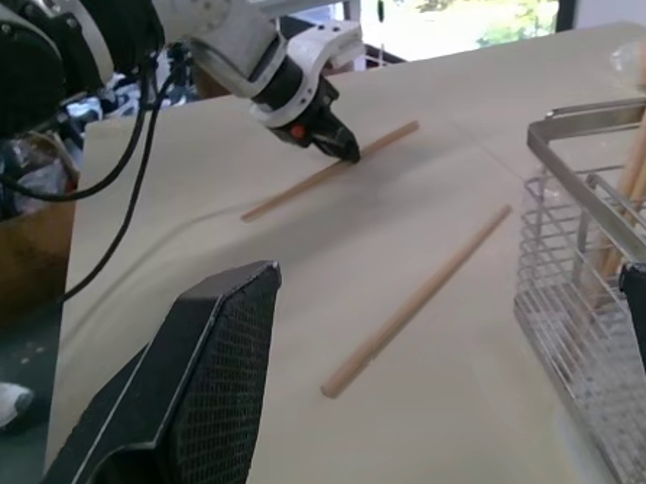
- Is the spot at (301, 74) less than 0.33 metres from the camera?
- no
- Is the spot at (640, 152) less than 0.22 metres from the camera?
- no
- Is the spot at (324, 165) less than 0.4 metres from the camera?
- no
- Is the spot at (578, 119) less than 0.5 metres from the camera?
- yes
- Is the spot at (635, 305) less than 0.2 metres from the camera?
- yes
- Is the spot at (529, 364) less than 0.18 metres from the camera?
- no
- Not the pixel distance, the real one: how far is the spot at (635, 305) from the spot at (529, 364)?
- approximately 0.261 metres
